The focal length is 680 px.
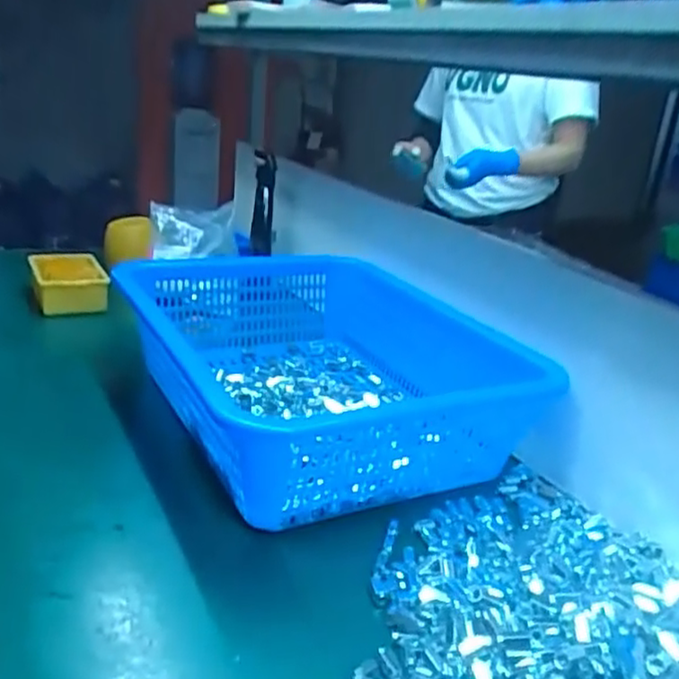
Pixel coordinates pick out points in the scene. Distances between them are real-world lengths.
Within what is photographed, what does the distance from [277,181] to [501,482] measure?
0.652 metres

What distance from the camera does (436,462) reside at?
67.0 centimetres

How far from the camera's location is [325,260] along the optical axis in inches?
37.88

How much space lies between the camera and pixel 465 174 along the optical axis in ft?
5.073

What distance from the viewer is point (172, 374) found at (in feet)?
2.223

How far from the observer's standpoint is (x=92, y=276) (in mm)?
1024

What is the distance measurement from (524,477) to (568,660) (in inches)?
11.94

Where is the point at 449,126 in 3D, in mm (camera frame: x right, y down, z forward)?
(309, -598, 1903)

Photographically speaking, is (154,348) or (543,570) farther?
(154,348)

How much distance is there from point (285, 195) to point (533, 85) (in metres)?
0.756

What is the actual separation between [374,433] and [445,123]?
1.510 m

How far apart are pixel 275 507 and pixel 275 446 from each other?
2.99 inches

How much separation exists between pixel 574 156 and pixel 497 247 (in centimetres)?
58.2

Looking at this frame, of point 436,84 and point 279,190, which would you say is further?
point 436,84

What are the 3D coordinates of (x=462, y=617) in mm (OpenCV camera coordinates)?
(88, 198, 483)

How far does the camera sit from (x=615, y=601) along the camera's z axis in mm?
503

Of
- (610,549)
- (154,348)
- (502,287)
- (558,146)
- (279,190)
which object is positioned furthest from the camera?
(558,146)

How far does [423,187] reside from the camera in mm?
1996

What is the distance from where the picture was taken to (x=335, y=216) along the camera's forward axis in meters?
1.183

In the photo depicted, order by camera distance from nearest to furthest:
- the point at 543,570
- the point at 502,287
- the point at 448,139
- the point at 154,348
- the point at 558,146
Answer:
the point at 543,570 < the point at 154,348 < the point at 502,287 < the point at 558,146 < the point at 448,139

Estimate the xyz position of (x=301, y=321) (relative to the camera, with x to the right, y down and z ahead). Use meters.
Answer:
(-0.058, -0.028, 1.031)

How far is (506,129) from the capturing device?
1.810 metres

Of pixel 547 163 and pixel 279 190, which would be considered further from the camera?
pixel 547 163
